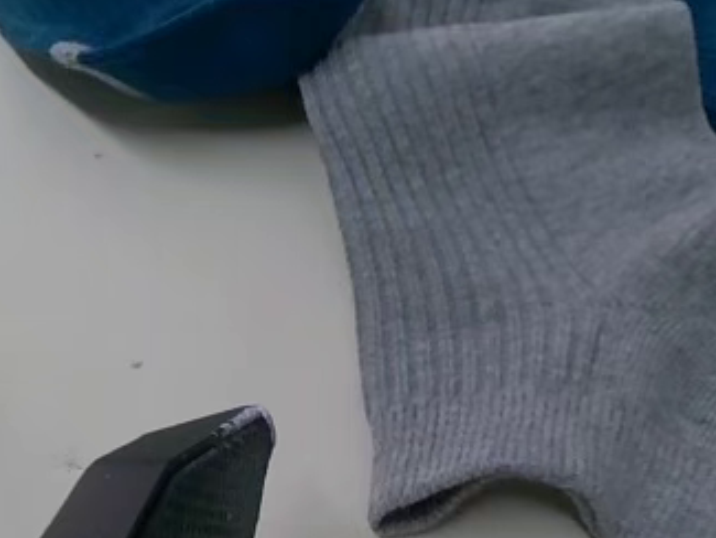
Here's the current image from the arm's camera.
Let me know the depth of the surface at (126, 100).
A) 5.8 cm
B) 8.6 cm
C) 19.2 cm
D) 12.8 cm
C
